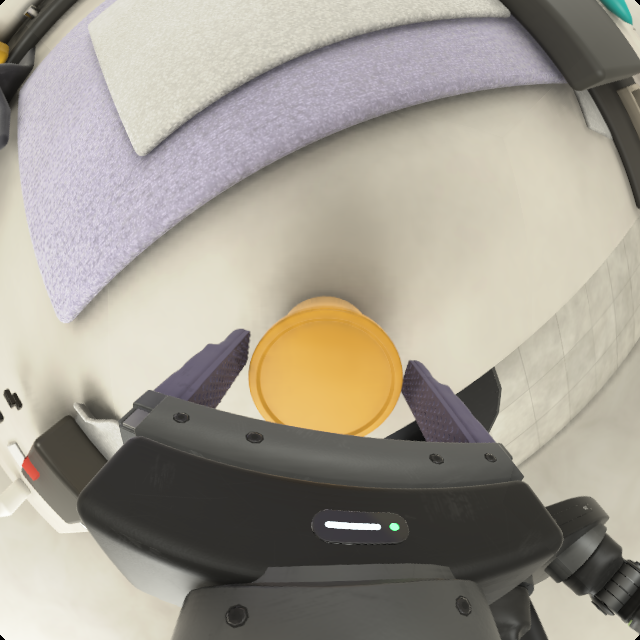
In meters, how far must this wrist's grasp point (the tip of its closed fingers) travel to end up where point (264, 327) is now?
0.071

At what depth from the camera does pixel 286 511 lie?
0.042m

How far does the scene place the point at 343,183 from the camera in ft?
0.642

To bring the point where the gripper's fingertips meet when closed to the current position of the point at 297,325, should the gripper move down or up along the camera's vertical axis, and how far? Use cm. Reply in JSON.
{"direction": "up", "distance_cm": 2.6}

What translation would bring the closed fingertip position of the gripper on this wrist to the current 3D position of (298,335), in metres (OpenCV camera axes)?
(-0.017, -0.021, -0.038)

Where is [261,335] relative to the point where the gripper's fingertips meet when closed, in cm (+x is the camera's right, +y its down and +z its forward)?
(-5.6, -1.6, 4.4)

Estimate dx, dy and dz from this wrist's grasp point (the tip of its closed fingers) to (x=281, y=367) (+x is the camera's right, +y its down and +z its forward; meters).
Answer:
(-0.027, -0.002, -0.034)

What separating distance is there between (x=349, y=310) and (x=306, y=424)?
7.6 centimetres

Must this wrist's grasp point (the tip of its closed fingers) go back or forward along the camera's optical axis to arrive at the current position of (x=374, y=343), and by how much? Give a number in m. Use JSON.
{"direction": "back", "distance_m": 0.038}

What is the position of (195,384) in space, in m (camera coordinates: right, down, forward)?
(-0.050, 0.026, 0.099)

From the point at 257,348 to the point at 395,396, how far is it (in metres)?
0.085

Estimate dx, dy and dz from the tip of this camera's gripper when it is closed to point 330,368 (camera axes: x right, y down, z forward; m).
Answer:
(0.000, -0.002, -0.034)

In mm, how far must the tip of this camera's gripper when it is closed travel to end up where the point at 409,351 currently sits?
87

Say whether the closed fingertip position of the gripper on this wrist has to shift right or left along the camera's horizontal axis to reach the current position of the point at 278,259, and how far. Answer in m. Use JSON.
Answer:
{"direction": "left", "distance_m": 0.039}

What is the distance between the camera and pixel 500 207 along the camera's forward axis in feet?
0.641

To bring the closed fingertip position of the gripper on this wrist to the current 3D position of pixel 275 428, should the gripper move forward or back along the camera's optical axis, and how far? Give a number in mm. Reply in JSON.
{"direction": "back", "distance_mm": 115}

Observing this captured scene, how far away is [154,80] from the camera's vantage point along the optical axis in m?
0.131

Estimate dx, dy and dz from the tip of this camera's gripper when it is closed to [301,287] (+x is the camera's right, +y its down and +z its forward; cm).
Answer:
(-2.1, -5.5, 3.4)

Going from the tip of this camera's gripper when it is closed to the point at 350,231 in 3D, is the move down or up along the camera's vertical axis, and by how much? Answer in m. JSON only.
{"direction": "up", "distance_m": 0.099}

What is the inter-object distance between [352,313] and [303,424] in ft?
0.249
